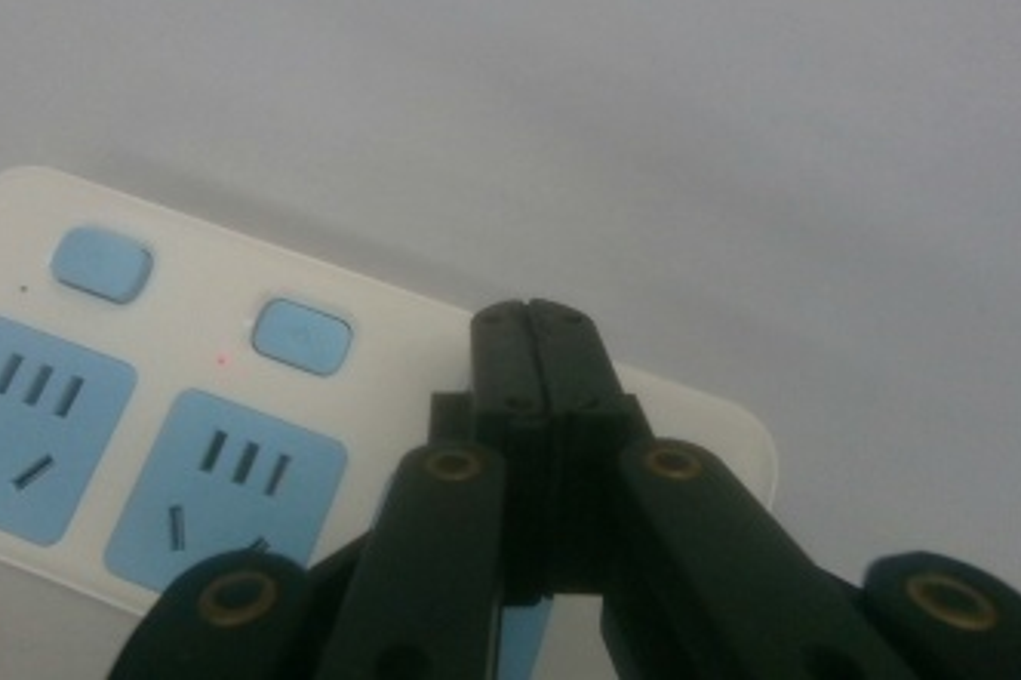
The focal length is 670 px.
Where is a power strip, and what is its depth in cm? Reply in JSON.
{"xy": [121, 404], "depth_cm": 12.3}
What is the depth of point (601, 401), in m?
0.080
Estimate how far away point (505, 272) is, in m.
0.163
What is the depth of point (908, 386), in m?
0.159
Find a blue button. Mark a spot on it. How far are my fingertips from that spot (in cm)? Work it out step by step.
Where the fingertips would meet: pixel (519, 349), depth ≈ 11.2 cm
Blue button: pixel (299, 327), depth ≈ 12.8 cm
Ahead = object depth - fingertip depth = 12.8 - 11.2 = 1.6 cm
Right of the fingertips ≈ -4.1 cm
Down from the fingertips ≈ -0.3 cm
Straight-line distance = √(ahead² + right² + down²) = √(1.6² + (-4.1)² + (-0.3)²) = 4.4 cm
